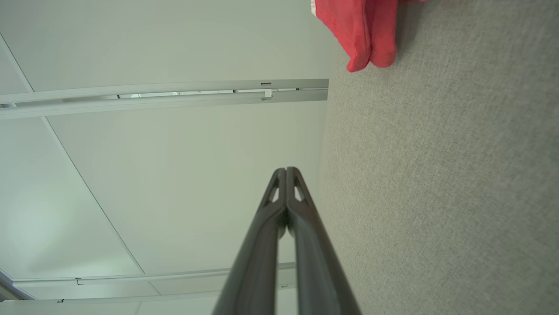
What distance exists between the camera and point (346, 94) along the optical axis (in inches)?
11.97

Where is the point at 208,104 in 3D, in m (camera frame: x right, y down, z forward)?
(-0.219, -0.166, 0.679)

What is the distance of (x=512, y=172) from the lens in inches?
4.35

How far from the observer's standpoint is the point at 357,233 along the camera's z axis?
302 mm

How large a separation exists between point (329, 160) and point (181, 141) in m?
0.550

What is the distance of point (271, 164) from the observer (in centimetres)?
80.6

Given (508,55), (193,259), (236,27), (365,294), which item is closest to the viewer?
(508,55)

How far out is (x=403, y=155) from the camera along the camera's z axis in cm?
19.4

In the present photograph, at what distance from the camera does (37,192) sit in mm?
827

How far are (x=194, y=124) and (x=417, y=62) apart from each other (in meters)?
0.667

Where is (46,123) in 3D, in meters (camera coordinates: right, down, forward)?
(-0.776, -0.114, 0.684)

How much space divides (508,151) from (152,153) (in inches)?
34.01

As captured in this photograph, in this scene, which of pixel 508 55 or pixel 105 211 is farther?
pixel 105 211

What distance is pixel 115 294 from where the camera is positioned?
4.100 ft

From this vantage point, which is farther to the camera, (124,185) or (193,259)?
(193,259)

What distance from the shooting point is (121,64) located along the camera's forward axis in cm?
60.6

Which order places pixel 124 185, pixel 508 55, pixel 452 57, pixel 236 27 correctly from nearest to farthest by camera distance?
1. pixel 508 55
2. pixel 452 57
3. pixel 236 27
4. pixel 124 185

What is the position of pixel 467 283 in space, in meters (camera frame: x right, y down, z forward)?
(0.130, 0.087, 0.140)

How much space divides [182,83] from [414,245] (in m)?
0.681

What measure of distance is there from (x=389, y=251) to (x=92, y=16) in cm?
83.6

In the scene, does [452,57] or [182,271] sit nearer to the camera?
[452,57]

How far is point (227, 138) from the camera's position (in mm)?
741

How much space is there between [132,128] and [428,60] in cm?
81.1
